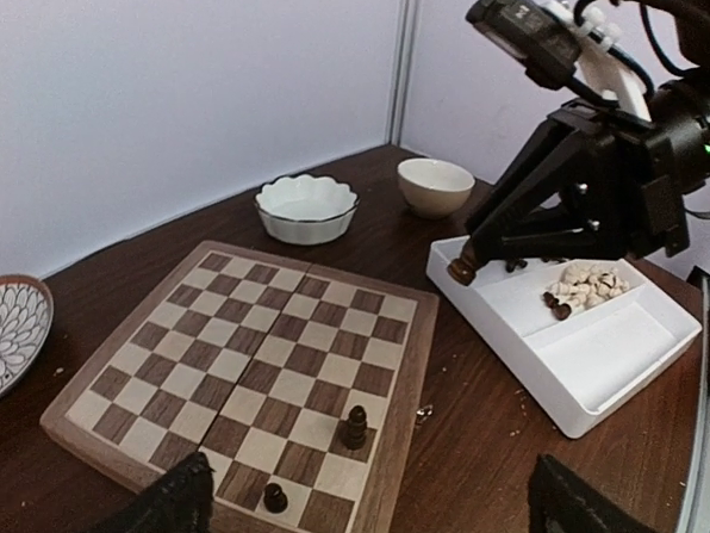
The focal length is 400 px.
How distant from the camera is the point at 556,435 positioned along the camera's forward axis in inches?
12.00

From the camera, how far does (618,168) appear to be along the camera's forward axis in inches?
6.11

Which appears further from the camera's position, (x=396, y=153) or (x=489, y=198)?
(x=396, y=153)

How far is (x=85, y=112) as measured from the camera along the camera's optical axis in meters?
0.405

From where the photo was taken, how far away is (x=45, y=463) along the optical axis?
0.239m

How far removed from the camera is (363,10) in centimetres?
66.7

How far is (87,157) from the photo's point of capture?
1.424 ft

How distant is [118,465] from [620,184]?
35.6 centimetres

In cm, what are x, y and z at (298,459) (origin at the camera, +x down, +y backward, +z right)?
(13.5, -25.8, -4.1)

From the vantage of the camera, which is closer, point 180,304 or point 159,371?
point 159,371

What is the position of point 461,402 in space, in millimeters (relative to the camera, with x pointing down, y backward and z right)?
(121, -336, 95)

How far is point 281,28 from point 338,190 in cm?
29.1

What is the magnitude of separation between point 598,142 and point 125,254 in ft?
1.726

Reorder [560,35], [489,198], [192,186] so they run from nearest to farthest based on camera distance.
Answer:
[560,35]
[489,198]
[192,186]

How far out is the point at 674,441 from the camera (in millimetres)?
288

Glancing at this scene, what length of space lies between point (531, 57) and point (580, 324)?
13.83 inches

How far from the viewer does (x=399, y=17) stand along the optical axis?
2.444 feet

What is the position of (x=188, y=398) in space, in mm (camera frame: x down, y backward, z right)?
(104, -288, -132)

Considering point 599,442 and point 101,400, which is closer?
point 101,400

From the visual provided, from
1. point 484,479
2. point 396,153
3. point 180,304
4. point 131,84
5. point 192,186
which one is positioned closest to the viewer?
point 484,479

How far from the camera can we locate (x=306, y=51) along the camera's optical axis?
625mm

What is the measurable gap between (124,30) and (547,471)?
1.895 feet

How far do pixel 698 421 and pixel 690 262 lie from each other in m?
0.396
